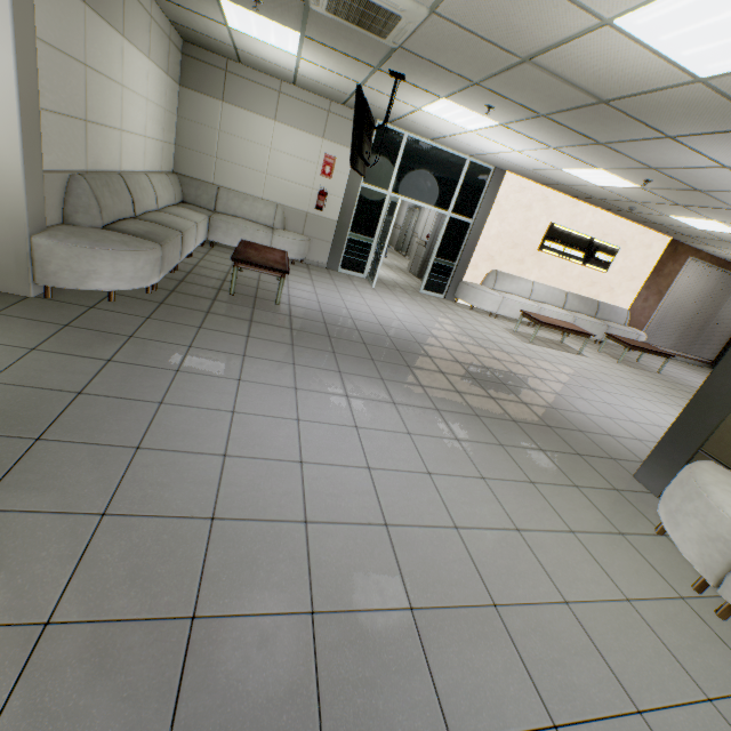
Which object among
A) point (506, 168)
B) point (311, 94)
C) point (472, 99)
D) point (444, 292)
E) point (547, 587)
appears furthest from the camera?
point (444, 292)

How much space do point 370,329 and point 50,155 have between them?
13.1 feet

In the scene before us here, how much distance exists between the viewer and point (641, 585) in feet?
7.95

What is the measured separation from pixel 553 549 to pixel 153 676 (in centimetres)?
235

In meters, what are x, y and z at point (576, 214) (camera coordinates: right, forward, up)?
(5.52, 9.57, 3.96)

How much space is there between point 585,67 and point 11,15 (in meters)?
4.54

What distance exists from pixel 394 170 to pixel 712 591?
8.45m

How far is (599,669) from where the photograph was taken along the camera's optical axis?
5.96 feet

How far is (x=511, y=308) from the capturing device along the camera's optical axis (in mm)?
9406

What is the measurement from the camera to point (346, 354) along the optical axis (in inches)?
176

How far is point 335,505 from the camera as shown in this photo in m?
2.27

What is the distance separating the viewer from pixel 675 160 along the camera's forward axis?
183 inches

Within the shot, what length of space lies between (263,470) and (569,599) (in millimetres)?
1998

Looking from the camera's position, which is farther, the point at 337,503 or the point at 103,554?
the point at 337,503

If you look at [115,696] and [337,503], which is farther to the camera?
[337,503]

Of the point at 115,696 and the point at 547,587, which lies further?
the point at 547,587

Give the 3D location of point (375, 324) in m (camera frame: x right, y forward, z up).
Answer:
(0.16, 5.92, 0.66)

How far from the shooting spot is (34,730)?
1.12 metres

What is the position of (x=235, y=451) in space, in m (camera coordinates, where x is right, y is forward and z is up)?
(-0.86, 2.43, -0.57)

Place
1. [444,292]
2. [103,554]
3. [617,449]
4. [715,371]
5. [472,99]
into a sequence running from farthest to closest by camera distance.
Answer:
[444,292] → [472,99] → [617,449] → [715,371] → [103,554]

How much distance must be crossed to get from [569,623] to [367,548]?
3.85 feet

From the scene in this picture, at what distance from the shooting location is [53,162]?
3465mm

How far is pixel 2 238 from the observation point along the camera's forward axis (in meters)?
3.22
